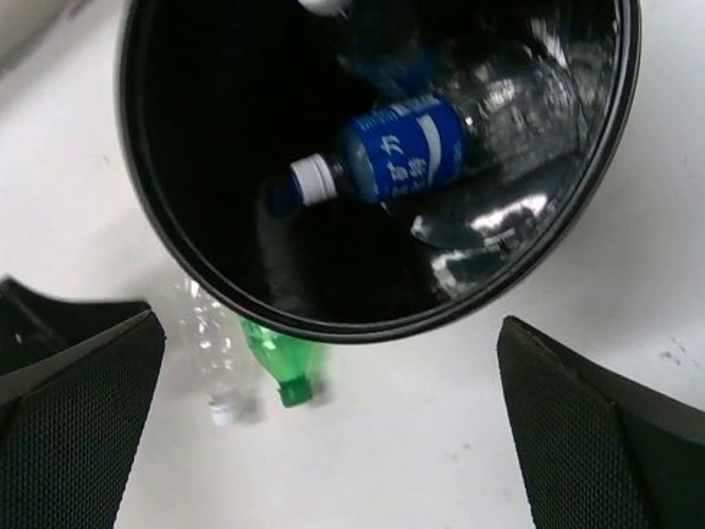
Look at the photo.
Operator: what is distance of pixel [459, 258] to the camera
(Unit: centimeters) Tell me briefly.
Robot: Looking through the camera, pixel [459, 258] is about 48.6 centimeters away.
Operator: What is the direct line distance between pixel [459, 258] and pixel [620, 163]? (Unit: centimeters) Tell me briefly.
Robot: A straight line from pixel [459, 258] to pixel [620, 163] would be 14.7 centimeters long.
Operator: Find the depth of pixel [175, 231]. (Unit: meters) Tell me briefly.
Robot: The camera sees pixel [175, 231] at a depth of 0.279 meters.
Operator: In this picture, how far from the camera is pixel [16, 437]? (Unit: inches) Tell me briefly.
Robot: Pixel [16, 437] is at a depth of 3.4 inches.
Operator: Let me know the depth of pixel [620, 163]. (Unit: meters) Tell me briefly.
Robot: Looking through the camera, pixel [620, 163] is about 0.436 meters away.
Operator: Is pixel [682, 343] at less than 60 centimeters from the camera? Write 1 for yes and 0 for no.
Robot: 1
